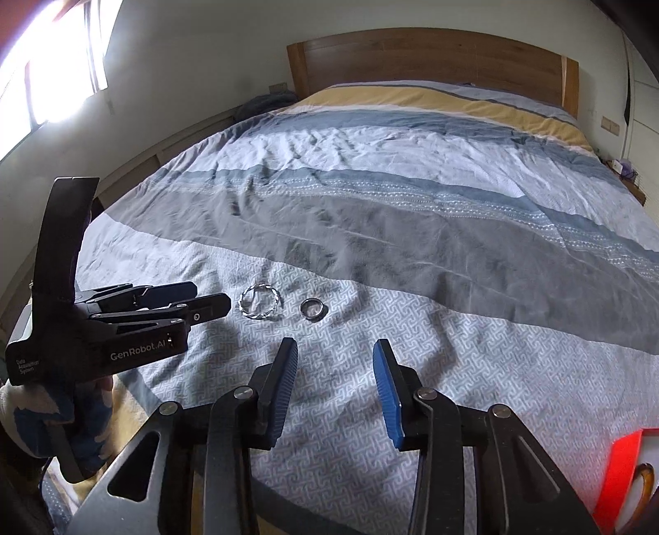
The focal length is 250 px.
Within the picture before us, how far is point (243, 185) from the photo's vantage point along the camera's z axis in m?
0.438

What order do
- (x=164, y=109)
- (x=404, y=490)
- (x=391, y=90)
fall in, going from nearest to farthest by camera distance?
1. (x=404, y=490)
2. (x=391, y=90)
3. (x=164, y=109)

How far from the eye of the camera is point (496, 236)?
0.248 m

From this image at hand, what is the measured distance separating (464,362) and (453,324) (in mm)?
34

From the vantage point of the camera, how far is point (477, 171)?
0.382 m

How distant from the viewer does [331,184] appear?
1.267 feet

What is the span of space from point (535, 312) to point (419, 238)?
143mm

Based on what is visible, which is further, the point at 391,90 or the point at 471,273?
the point at 391,90

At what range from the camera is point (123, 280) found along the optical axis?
0.291 metres

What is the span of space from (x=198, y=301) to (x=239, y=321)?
0.200ft

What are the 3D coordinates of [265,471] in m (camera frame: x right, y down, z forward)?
(-0.046, 0.124, 0.127)

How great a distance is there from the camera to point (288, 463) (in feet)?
0.429

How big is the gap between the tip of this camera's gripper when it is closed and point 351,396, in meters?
0.051

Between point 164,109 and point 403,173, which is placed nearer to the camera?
point 403,173

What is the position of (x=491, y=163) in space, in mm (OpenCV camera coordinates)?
(319, -238, 406)

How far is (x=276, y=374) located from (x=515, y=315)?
19.4cm

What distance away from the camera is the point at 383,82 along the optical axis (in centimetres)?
98.0

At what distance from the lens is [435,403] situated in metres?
0.071

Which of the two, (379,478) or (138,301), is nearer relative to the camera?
(379,478)

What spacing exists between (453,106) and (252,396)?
3.890 feet

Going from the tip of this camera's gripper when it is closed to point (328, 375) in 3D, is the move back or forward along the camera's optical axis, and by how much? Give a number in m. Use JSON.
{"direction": "forward", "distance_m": 0.044}

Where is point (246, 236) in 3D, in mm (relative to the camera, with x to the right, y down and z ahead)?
(-112, -55, 305)

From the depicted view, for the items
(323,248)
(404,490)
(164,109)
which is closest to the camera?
(404,490)

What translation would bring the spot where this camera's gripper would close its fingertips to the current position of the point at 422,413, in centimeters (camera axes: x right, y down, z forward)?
(2.7, 0.7, -5.7)

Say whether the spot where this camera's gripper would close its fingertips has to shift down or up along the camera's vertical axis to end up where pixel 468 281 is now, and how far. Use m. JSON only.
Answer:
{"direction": "up", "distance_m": 0.035}

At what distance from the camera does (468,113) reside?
0.770m
